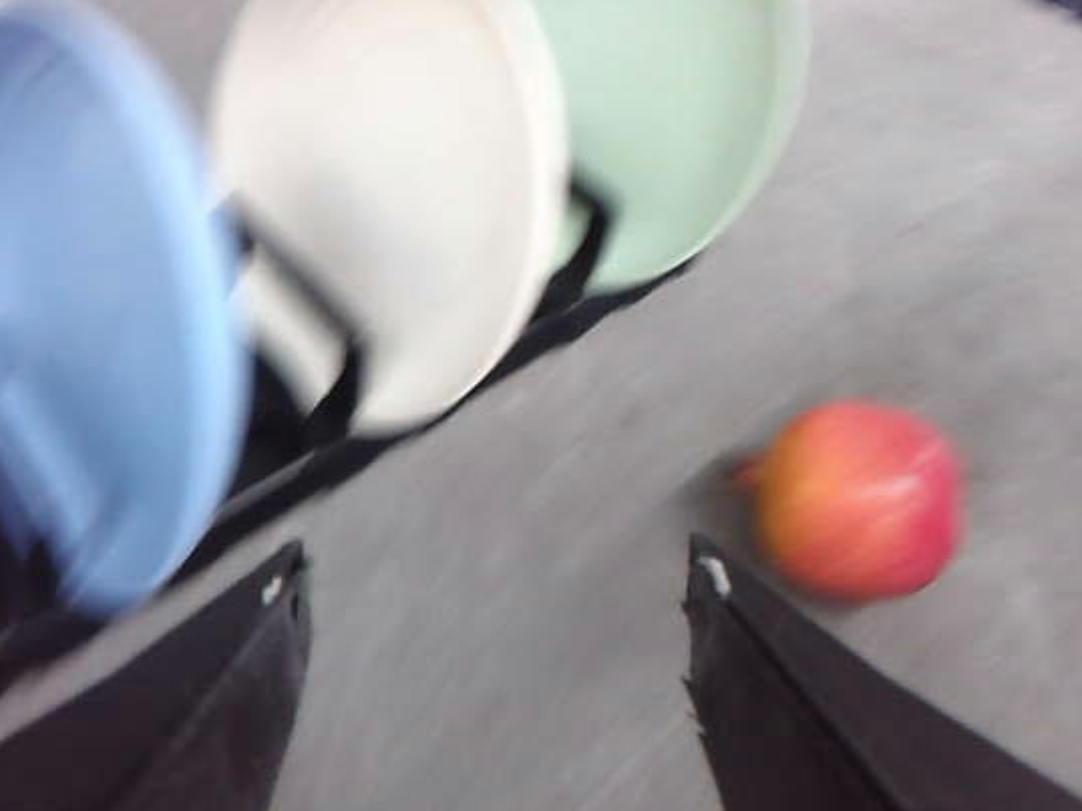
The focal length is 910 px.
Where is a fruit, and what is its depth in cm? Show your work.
Location: (857, 498)
Edge pixels: (832, 401), (883, 597)
Apparent size = sqrt((883 - 832)**2 + (597 - 401)**2) = 203 px
Actual size ~ 8.0 cm
Distance from the camera = focal length * actual size / apparent size = 910 * 8.0 / 203 = 35.9 cm
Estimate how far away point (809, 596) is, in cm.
39.4
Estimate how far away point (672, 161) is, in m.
0.46
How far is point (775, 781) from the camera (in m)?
0.10
